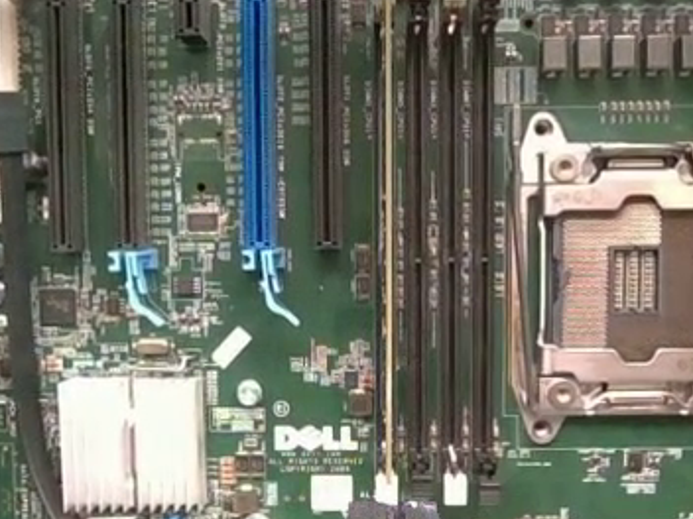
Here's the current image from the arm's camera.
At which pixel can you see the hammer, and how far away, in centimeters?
I don't see the hammer anywhere in the frame.

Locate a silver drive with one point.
I don't see the silver drive anywhere in the frame.

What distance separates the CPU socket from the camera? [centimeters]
24.2cm

